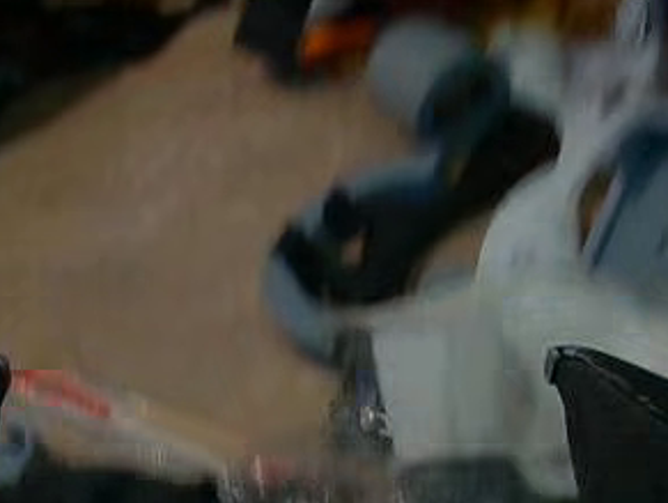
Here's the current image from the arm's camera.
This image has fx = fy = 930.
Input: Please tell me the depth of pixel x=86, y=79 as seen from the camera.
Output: It's about 410 mm away.
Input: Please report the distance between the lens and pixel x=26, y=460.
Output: Looks like 224 mm.
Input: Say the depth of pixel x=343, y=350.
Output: Estimated at 213 mm.
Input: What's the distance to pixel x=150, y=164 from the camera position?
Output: It's roughly 328 mm from the lens.
